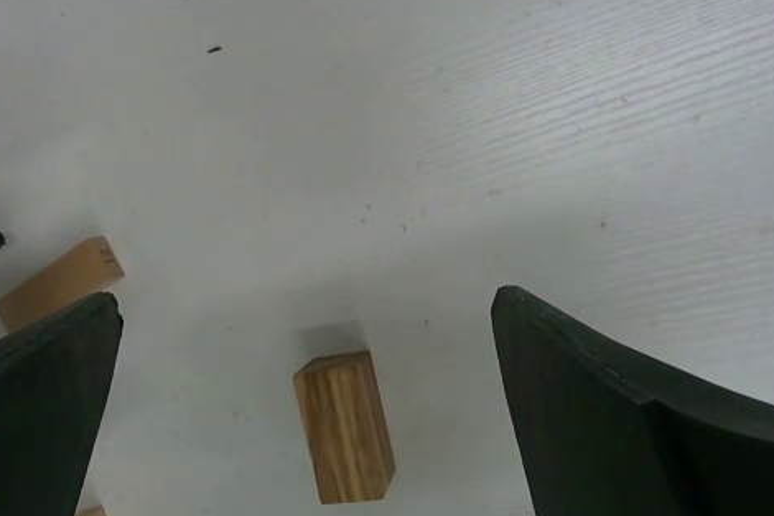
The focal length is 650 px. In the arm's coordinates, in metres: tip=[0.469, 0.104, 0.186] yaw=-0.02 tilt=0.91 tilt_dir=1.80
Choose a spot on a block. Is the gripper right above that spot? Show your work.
Block: at (341, 404)
Spot straight below the gripper: (422, 259)
Offset right in the image ≈ -0.032 m
Offset up in the image ≈ -0.062 m
Image right, in the arm's axes = (cos(yaw), sin(yaw)) = (cos(-0.02), sin(-0.02)) = (1.000, -0.020)
Image up, in the arm's axes = (-sin(yaw), cos(yaw)) = (0.020, 1.000)
Move = offset right × image right + offset up × image up = -0.032 × (1.000, -0.020) + (-0.062) × (0.020, 1.000) = (-0.033, -0.061) m
New position = tip + move = (0.469, 0.104) + (-0.033, -0.061) = (0.436, 0.043) m
Length of the move = √((-0.033)² + (-0.061)²) = 0.069 m
Lined up (within 0.02 m)? 0.069 ≥ 0.02, so no
